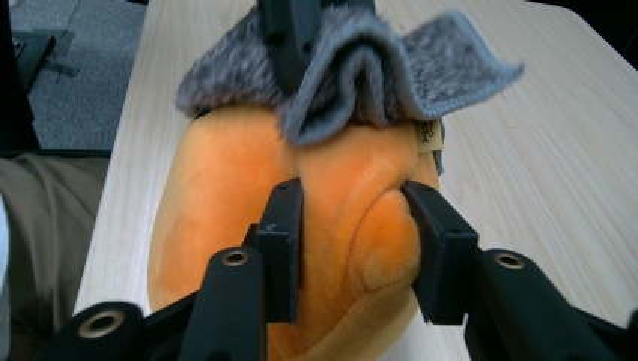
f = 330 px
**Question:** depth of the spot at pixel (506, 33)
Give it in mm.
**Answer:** Close to 421 millimetres.

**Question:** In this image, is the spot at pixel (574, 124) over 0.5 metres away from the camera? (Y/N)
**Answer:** N

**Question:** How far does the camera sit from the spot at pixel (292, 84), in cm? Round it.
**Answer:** That's 10 centimetres.

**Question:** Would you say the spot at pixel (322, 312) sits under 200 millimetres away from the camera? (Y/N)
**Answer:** Y

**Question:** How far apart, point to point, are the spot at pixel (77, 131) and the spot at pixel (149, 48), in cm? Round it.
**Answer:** Around 92 centimetres.

